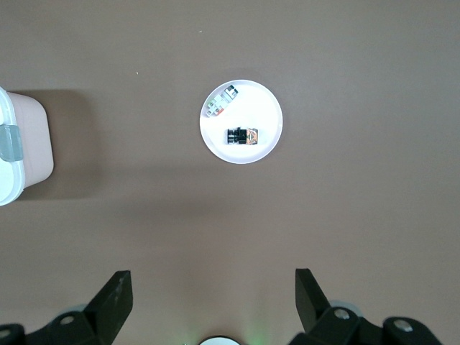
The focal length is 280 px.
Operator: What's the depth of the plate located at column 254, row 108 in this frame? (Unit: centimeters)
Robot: I'd say 63 centimeters.
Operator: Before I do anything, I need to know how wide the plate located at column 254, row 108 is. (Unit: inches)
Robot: 7 inches or so.
